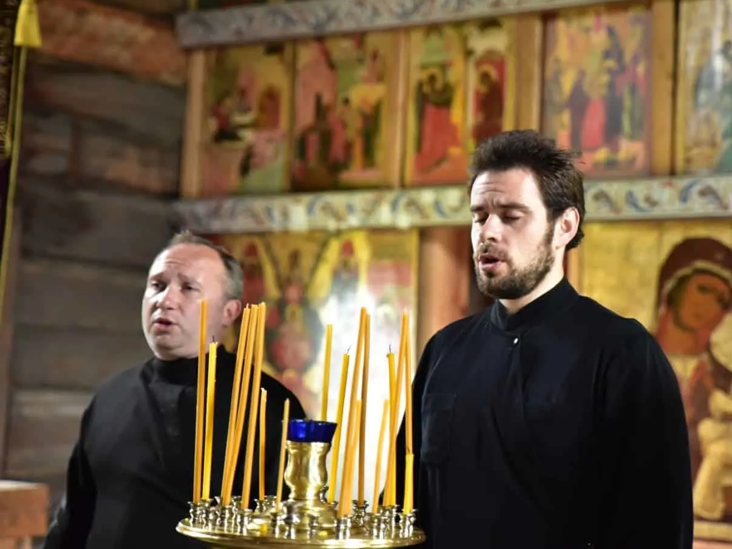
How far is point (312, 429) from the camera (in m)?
2.27
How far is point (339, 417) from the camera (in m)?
2.26
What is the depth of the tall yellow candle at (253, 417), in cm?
222.1
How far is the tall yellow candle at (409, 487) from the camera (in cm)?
234.4
